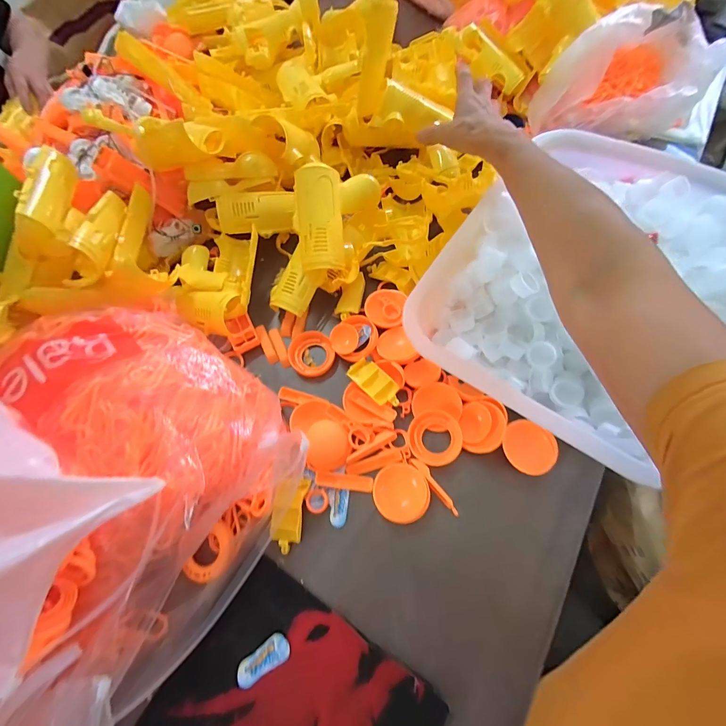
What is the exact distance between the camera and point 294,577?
0.340m

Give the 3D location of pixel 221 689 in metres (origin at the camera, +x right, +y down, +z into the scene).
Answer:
(-0.129, 0.297, 0.309)

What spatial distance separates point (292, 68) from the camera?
0.577 m

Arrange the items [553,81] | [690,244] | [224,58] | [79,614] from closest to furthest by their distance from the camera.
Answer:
[79,614], [690,244], [553,81], [224,58]

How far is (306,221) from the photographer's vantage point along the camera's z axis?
40.8 cm

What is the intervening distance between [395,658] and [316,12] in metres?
0.921

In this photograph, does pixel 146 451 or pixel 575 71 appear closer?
pixel 146 451

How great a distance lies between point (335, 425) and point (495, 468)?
178 mm

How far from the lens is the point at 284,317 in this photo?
0.460m

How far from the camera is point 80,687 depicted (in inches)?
10.11

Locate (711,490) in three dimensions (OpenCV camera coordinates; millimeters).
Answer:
(153, 56, 149)

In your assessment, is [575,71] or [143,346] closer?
[143,346]

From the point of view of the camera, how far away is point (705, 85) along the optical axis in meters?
0.497

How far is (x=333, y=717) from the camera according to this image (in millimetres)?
297

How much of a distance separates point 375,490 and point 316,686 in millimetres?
174

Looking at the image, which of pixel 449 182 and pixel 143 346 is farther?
pixel 449 182

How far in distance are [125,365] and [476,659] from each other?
1.397 ft

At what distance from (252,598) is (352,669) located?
113 millimetres

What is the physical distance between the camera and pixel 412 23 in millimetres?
808

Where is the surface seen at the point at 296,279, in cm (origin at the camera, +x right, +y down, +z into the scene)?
(-8.3, -10.5, 42.8)

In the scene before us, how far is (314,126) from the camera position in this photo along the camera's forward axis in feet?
1.730

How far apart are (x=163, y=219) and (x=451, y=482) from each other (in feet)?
1.696

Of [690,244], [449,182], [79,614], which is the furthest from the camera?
[449,182]
